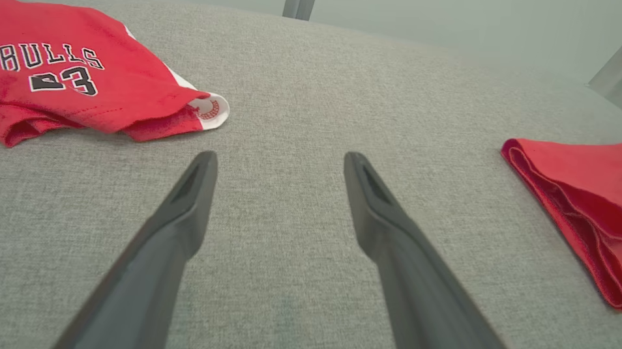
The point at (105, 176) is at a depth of 15.8 centimetres.
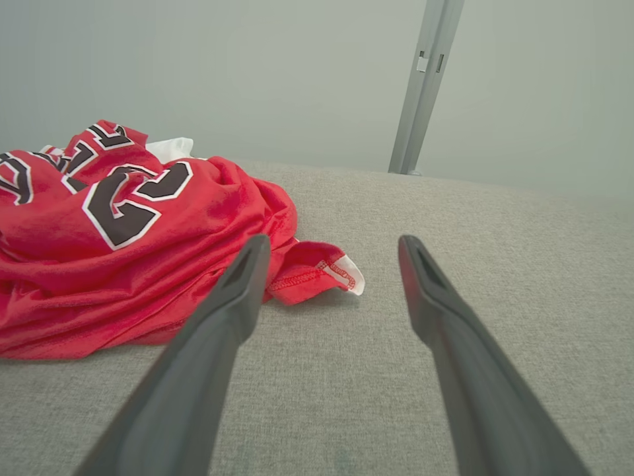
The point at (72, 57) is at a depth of 56.6 centimetres.
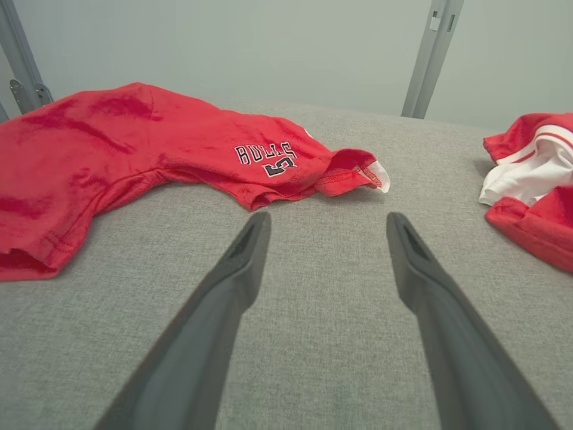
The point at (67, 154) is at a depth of 22.9 centimetres.
